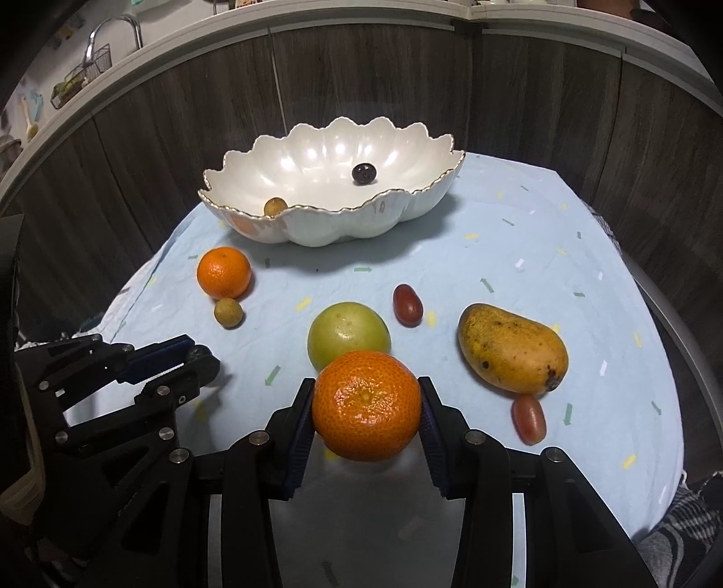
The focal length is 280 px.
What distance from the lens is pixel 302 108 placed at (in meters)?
0.437

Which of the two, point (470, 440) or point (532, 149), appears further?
point (532, 149)

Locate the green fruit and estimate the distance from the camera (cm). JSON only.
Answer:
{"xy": [348, 334], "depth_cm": 14.1}

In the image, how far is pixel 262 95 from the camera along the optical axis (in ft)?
1.273

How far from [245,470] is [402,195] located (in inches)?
7.22

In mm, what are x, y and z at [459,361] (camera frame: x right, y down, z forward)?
(59, 31, 167)

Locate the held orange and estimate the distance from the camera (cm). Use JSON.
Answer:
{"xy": [367, 405], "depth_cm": 9.2}

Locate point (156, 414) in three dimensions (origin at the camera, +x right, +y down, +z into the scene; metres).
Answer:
(-0.092, 0.045, 0.091)

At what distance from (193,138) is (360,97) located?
1.153ft

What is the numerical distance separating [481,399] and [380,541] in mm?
98

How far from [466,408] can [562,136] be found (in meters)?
0.500

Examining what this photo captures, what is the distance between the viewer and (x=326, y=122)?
1.560 feet

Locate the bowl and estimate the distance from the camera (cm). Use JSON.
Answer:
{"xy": [316, 225], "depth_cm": 18.9}

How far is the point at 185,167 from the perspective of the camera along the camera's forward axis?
16.99 inches

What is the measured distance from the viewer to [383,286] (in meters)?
0.215

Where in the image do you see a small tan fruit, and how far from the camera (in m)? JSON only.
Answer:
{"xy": [274, 206], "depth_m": 0.260}

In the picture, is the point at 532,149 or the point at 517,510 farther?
the point at 532,149

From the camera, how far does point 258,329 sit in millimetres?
195

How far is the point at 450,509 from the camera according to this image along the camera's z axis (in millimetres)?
110

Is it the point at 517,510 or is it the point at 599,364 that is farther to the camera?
the point at 599,364

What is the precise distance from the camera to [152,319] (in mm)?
208
